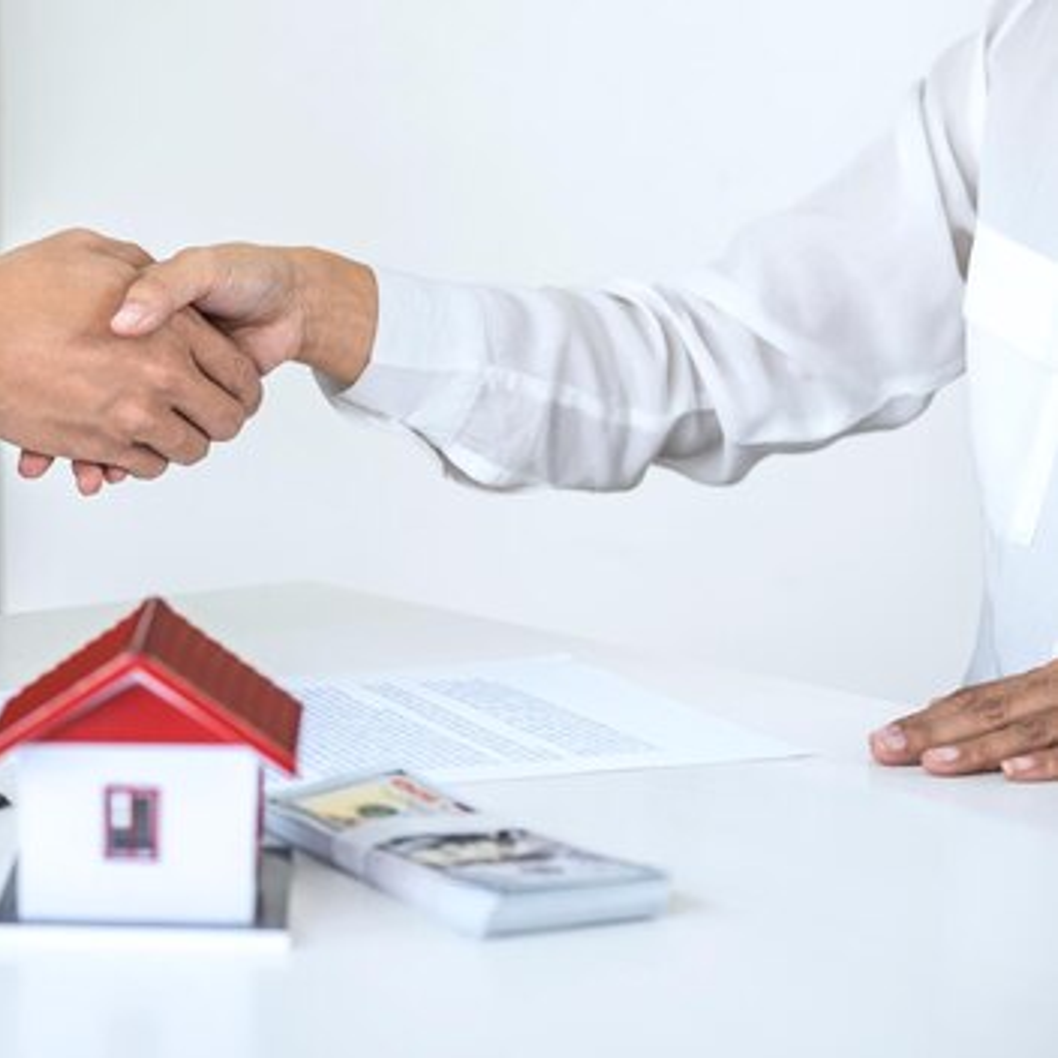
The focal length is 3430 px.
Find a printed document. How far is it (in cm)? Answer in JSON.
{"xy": [485, 725], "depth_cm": 137.4}
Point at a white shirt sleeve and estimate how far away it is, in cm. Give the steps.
Location: (707, 332)
Opposite edges: (359, 416), (972, 235)
Apparent span = sqrt((972 - 359)^2 + (416 - 235)^2) = 639 px
Physical span ≈ 32.4 cm
Distance = focal length * physical span / apparent span = 3430 * 32.4 / 639 = 173.9 cm
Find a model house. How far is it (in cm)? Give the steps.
Location: (142, 776)
Opposite edges: (94, 921), (193, 626)
Apparent span = sqrt((193 - 94)^2 + (921 - 626)^2) = 311 px
Physical span ≈ 9.7 cm
Distance = focal length * physical span / apparent span = 3430 * 9.7 / 311 = 107.0 cm
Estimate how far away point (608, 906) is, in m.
1.107
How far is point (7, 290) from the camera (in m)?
1.525
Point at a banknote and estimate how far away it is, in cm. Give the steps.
Location: (461, 858)
Opposite edges: (269, 804), (656, 912)
Apparent span = sqrt((656 - 269)^2 + (912 - 804)^2) = 402 px
Physical span ≈ 13.2 cm
Distance = focal length * physical span / apparent span = 3430 * 13.2 / 402 = 112.6 cm
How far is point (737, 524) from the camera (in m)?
2.339
